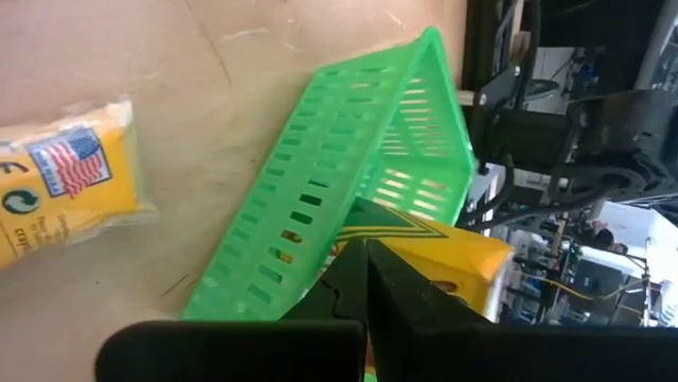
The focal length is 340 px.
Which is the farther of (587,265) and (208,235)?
(587,265)

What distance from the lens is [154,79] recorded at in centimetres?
10.6

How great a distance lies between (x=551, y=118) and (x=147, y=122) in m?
0.325

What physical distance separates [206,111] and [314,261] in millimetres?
66

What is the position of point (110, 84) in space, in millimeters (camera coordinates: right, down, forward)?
(-64, -31, 97)

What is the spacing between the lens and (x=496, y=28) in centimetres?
27.9

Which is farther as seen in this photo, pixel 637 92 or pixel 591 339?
pixel 637 92

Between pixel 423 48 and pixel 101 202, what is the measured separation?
111 mm

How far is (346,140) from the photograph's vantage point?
0.123 m

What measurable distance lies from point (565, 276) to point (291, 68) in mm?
4751

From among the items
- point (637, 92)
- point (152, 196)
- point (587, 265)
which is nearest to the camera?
point (152, 196)

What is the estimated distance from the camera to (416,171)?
210 mm

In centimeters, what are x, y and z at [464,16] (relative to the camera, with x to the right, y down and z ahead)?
(10.6, -14.5, 28.0)

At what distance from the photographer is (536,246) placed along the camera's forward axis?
4.120 meters

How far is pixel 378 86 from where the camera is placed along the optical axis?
125 millimetres

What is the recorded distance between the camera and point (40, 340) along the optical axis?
10.0 centimetres

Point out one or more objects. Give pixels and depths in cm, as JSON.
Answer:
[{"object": "green slatted basket", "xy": [346, 202], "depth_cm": 11.3}, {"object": "crayon box", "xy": [424, 256], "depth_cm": 11.2}]

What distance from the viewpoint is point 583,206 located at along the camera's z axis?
0.911 ft
